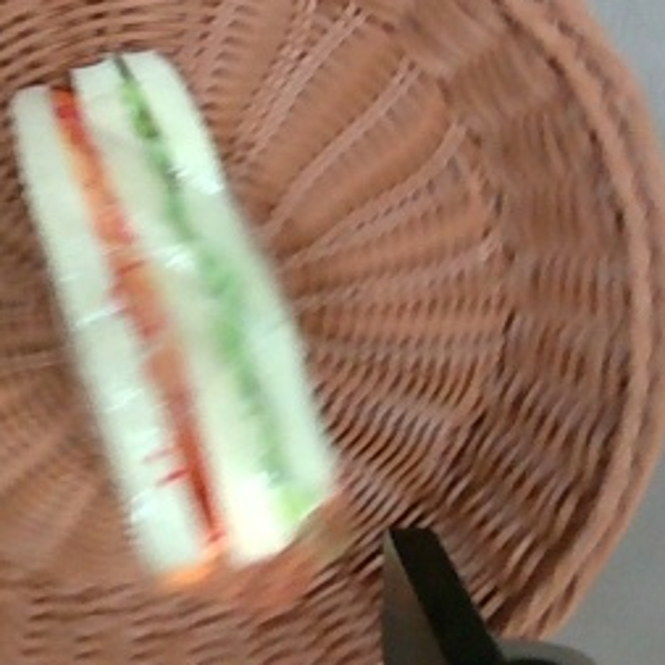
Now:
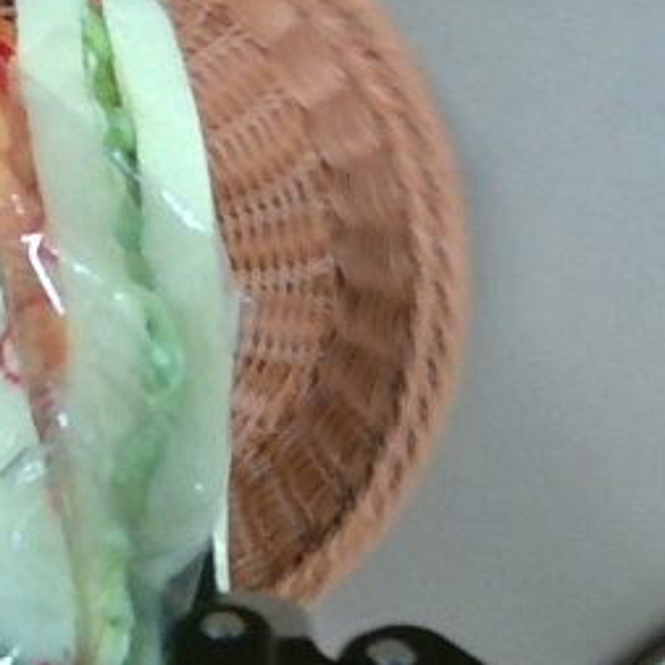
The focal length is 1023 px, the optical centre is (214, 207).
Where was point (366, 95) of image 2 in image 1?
[536, 41]
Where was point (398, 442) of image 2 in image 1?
[631, 420]
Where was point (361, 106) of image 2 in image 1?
[530, 55]
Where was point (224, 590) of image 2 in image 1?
on the gripper
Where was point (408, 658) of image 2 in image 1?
on the gripper
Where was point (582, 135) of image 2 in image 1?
out of view
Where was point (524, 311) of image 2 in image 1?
out of view
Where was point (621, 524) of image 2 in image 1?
out of view
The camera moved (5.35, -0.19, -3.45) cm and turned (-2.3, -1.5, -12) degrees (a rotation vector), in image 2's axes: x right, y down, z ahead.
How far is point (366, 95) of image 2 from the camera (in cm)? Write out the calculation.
Match in image 1: (536, 41)
Lens distortion: small
Without the rotation = (536, 41) rotated by (2.3, 1.5, 12) degrees = (600, 72)
Shift in x = 600 − 366 = 234 px
Pixels from centre = 600 − 214 = 386 px
Depth = (focal length × move right − pixels from centre × move ahead) ÷ shift = (1023 × 5.35 − 386 × (-3.45)) ÷ 234 = (5473.05 − (-1331.7)) ÷ 234 = 6804.75 ÷ 234 = 29.1 cm
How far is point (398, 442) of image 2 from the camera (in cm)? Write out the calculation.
Match in image 1: (631, 420)
Lens distortion: small
Without the rotation = (631, 420) rotated by (2.3, 1.5, 12) degrees = (609, 464)
Shift in x = 609 − 398 = 211 px
Pixels from centre = 609 − 214 = 395 px
Depth = (focal length × move right − pixels from centre × move ahead) ÷ shift = (1023 × 5.35 − 395 × (-3.45)) ÷ 211 = (5473.05 − (-1362.75)) ÷ 211 = 6835.8 ÷ 211 = 32.4 cm
